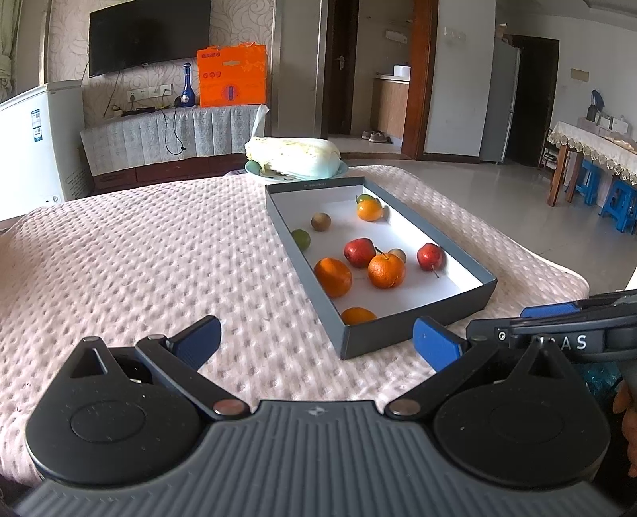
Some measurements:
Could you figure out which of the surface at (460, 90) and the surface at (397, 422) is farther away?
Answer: the surface at (460, 90)
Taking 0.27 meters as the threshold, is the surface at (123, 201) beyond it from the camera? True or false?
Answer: true
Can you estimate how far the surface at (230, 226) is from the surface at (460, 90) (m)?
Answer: 2.88 meters
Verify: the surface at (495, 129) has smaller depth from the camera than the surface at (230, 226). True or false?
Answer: false
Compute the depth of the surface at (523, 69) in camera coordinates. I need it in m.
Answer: 2.73 meters
